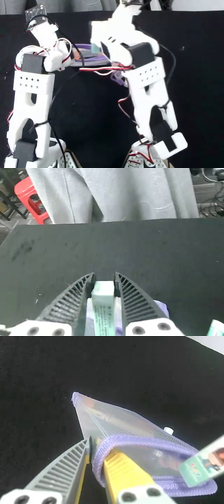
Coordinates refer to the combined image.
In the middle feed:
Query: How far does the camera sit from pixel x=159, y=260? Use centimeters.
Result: The depth is 36.7 cm.
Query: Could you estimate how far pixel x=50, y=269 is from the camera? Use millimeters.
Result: That's 472 mm.
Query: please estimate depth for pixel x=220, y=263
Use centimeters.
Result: Estimated at 32.1 cm.
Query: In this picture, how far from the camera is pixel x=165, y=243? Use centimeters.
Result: Maybe 38.1 cm.
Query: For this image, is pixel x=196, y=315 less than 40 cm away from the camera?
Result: yes
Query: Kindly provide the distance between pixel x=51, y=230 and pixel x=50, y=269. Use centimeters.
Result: Approximately 15.2 cm.
